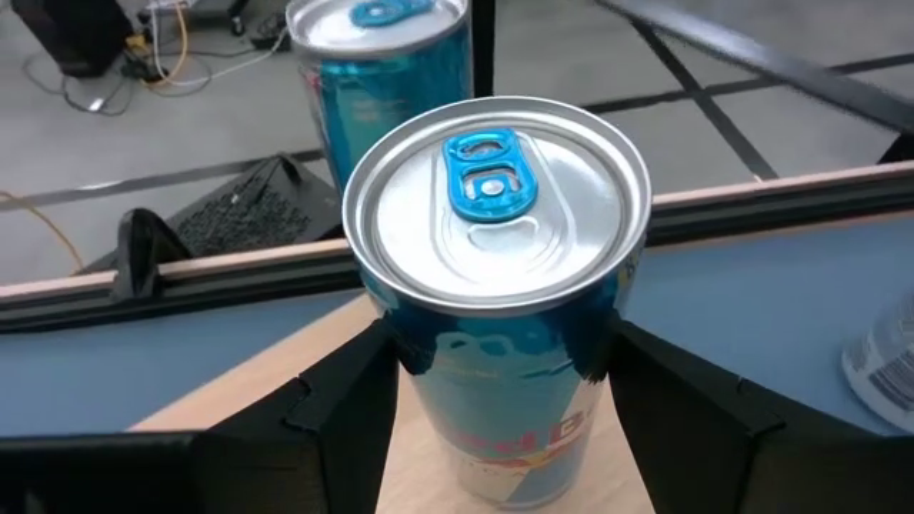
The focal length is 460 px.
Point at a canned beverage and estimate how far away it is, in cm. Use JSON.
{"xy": [496, 200], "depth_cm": 8.4}
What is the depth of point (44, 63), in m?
2.429
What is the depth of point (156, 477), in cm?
3.6
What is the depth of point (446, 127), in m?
0.099
